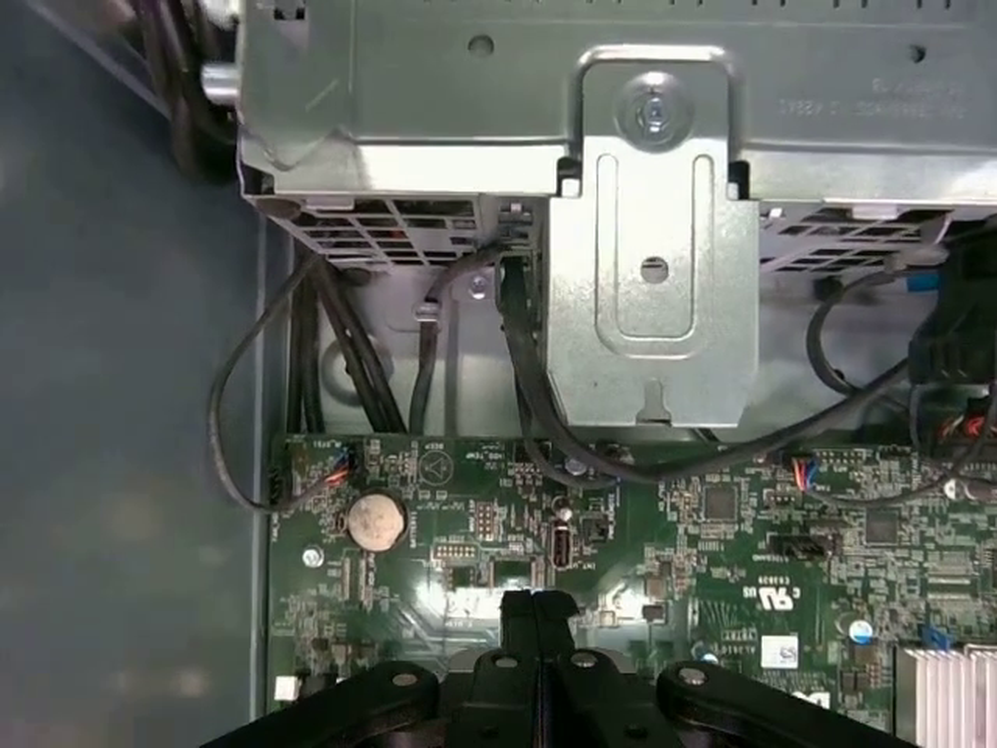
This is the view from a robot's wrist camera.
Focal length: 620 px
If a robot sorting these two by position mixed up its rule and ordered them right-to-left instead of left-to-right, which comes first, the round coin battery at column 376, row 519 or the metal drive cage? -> the metal drive cage
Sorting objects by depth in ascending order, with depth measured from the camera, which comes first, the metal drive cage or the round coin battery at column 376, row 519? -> the metal drive cage
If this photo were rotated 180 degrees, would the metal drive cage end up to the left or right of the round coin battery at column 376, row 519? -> left
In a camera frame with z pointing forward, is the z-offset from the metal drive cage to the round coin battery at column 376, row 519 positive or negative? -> positive
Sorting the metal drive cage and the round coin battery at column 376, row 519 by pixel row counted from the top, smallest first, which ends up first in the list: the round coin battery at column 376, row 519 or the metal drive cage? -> the metal drive cage
